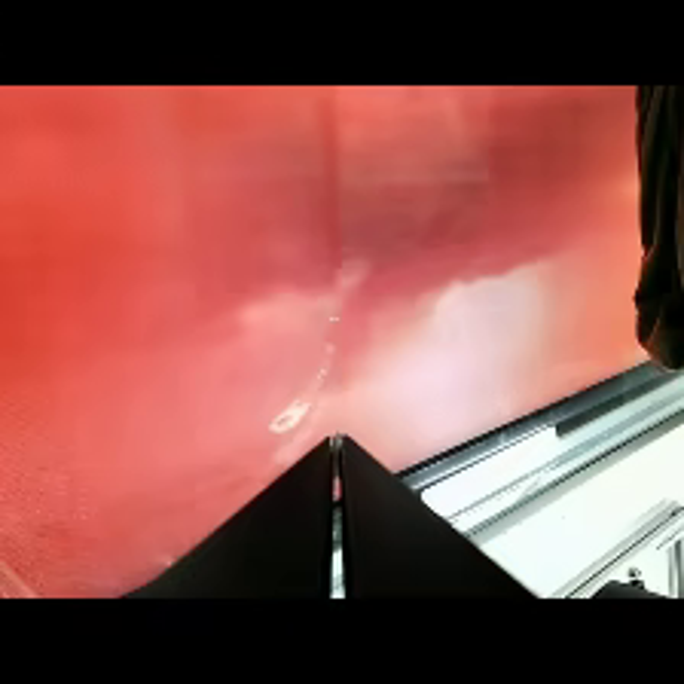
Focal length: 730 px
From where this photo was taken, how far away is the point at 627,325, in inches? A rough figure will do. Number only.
25
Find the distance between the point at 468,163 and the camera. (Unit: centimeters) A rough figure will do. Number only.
47
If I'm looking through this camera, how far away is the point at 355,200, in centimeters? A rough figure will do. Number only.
41
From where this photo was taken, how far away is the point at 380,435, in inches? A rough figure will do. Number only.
17
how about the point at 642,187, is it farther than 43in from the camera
No
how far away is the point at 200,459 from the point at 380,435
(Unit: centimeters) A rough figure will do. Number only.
12
